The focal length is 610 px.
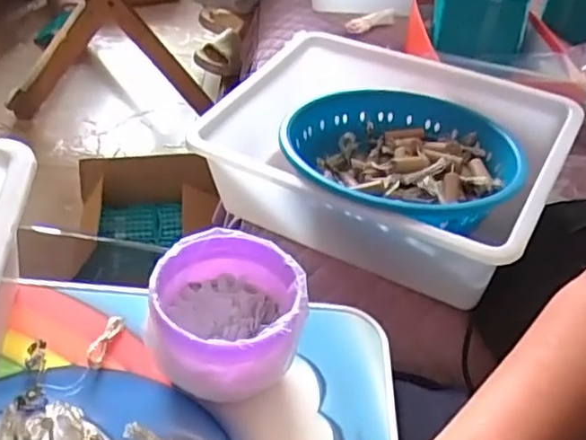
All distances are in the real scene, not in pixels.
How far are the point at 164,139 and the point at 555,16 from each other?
3.407ft

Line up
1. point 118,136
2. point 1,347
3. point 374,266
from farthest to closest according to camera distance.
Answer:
point 118,136
point 374,266
point 1,347

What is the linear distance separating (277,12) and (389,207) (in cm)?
77.5

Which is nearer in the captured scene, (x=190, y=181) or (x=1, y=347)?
(x=1, y=347)

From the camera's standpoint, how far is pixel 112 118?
161.4 cm

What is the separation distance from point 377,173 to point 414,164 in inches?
1.78

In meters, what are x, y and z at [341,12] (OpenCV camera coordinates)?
(0.095, -0.408, 1.200)

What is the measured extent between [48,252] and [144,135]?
652mm

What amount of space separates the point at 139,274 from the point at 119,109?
0.813 metres

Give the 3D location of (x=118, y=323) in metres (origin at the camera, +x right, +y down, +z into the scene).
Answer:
(-0.146, 0.086, 0.512)

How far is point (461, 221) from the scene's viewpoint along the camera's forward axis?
0.618 metres

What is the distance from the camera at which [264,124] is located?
30.26 inches

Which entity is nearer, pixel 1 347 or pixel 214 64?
pixel 1 347

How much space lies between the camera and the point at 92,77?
182.1 centimetres

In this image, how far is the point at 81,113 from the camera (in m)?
1.627

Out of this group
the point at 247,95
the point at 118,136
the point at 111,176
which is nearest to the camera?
the point at 247,95

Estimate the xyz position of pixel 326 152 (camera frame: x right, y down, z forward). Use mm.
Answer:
(42, -85, 769)

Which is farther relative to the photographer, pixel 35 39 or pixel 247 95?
pixel 35 39

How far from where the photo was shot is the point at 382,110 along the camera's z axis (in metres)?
0.794

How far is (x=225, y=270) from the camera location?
0.502 m

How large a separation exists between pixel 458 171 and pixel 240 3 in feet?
2.847

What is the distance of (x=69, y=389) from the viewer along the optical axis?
457mm

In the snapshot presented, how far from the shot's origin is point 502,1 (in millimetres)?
963
